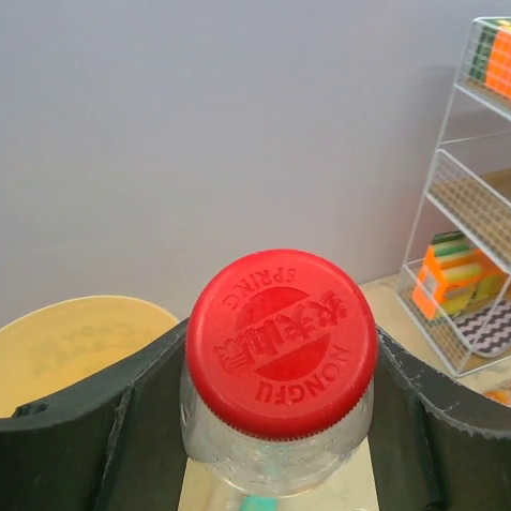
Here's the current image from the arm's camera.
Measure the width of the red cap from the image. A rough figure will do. 4 cm
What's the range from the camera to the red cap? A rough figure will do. 10 cm
